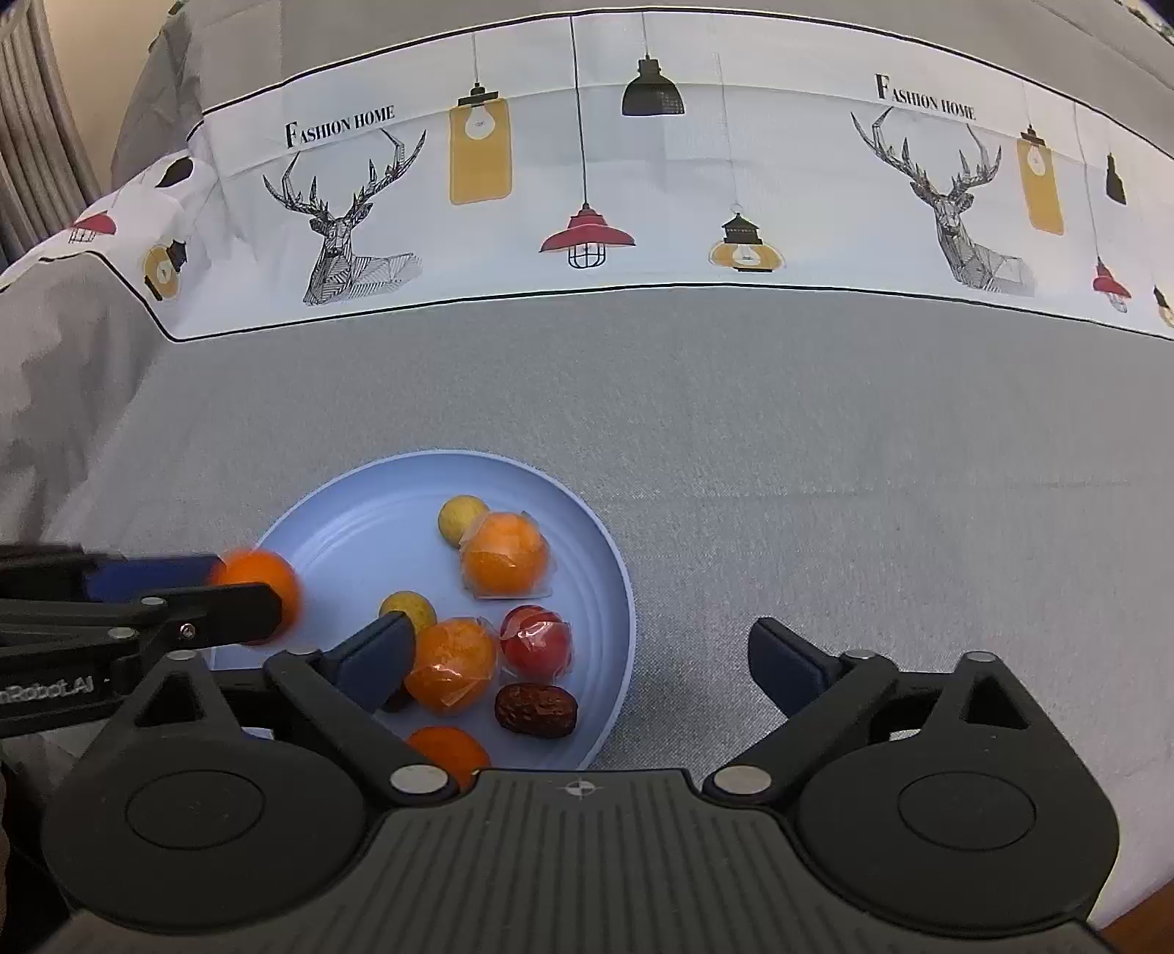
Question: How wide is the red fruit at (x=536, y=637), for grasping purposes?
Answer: 28 mm

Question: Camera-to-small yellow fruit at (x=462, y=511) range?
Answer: 259 mm

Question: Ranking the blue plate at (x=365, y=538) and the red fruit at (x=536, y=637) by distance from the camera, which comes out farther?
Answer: The blue plate

